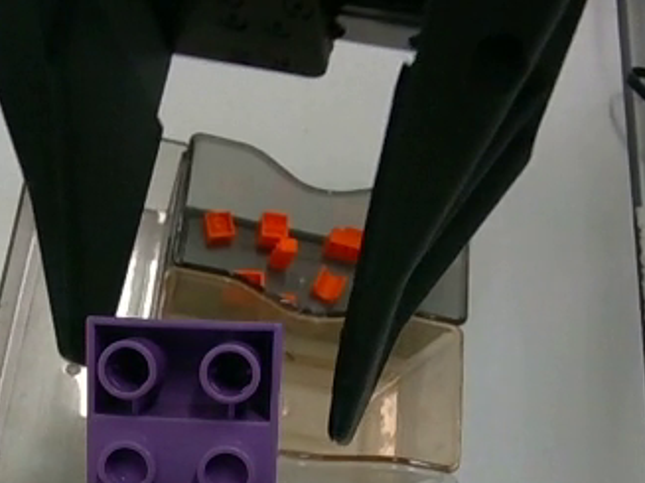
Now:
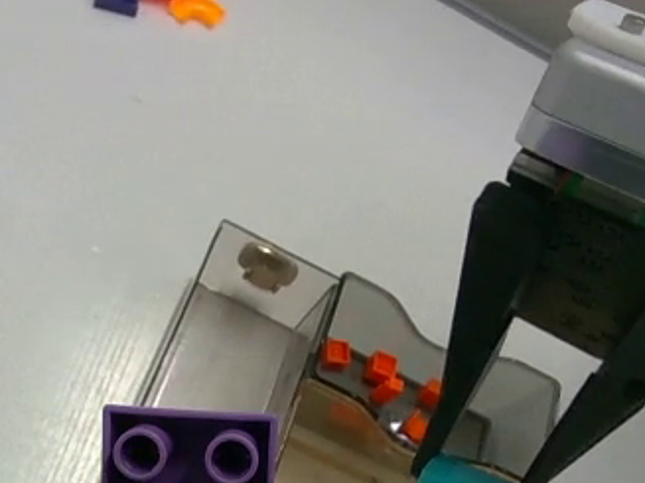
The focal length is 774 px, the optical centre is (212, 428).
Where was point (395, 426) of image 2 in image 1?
[296, 292]
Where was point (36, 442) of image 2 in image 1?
out of view
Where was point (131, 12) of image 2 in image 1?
out of view
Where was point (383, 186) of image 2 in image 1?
hidden
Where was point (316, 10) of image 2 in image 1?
out of view
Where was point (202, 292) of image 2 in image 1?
hidden
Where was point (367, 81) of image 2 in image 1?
out of view
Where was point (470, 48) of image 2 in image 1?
out of view
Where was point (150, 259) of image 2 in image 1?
out of view
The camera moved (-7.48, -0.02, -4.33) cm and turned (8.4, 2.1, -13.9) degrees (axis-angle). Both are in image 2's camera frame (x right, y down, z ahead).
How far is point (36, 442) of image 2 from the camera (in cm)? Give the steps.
Same point in image 1: out of view, so can't triangulate
Estimated depth: about 43.5 cm
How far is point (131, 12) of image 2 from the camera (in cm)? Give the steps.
Same point in image 1: out of view, so can't triangulate
Estimated depth: about 56.5 cm
